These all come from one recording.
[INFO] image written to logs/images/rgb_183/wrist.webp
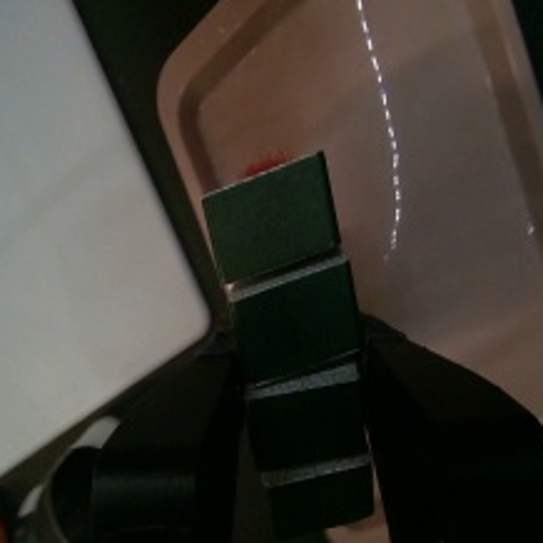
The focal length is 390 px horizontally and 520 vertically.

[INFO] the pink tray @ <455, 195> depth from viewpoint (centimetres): 18.6
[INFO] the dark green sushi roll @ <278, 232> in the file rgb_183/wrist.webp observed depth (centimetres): 10.8
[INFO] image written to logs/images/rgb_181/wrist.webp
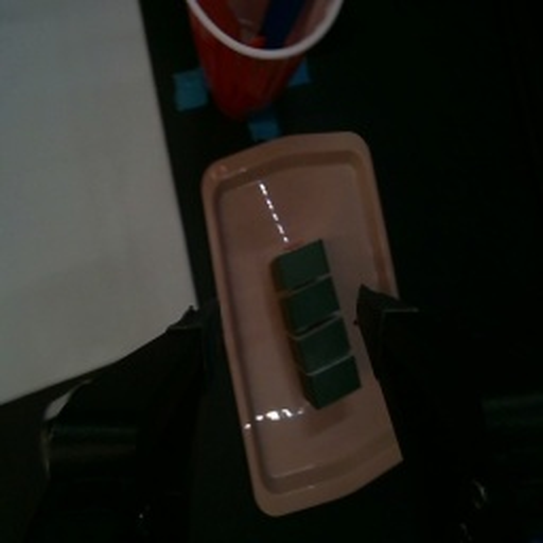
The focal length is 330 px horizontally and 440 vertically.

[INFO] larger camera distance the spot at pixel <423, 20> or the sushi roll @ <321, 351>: spot at pixel <423, 20>
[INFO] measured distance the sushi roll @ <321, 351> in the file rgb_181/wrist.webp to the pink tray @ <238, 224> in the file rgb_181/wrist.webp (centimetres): 10.5
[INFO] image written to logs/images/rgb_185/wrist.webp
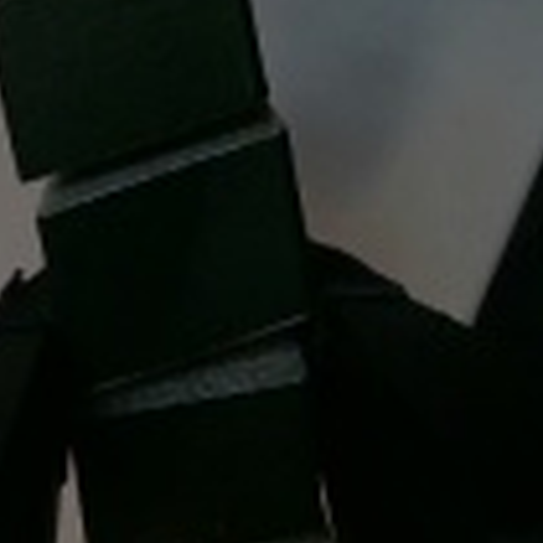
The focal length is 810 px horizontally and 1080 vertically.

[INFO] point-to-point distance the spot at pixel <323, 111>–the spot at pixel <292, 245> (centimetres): 11.8
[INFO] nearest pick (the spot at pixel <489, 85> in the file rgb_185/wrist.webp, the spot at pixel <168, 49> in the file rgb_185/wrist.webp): spot at pixel <168, 49> in the file rgb_185/wrist.webp
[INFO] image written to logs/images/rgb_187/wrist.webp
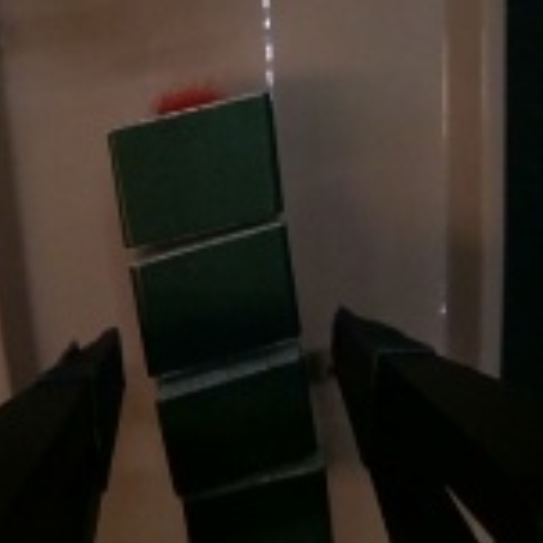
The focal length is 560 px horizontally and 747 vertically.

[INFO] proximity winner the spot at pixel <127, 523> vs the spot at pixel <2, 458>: spot at pixel <2, 458>
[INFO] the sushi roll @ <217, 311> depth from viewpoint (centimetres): 14.4
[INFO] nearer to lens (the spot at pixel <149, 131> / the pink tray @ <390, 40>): spot at pixel <149, 131>
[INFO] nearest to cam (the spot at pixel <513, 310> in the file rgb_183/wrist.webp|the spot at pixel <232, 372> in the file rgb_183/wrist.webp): spot at pixel <232, 372> in the file rgb_183/wrist.webp
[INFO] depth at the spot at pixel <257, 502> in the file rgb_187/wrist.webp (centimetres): 14.9
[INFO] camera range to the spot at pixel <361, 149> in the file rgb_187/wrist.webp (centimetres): 18.0
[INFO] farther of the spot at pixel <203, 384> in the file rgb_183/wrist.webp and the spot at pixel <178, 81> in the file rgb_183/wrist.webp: spot at pixel <178, 81> in the file rgb_183/wrist.webp
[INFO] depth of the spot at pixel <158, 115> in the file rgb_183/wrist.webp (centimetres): 20.4
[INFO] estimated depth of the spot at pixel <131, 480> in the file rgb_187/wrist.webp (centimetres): 18.2
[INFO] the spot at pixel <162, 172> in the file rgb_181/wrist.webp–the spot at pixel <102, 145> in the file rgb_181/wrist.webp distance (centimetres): 4.9
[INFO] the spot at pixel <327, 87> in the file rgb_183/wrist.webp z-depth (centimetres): 18.9
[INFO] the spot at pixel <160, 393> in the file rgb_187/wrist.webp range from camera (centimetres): 14.3
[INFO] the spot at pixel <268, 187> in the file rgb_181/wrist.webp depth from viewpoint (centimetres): 29.0
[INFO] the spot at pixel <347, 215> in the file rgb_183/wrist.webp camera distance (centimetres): 19.5
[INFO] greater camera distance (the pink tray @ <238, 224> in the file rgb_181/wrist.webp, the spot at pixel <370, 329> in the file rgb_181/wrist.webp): pink tray @ <238, 224> in the file rgb_181/wrist.webp
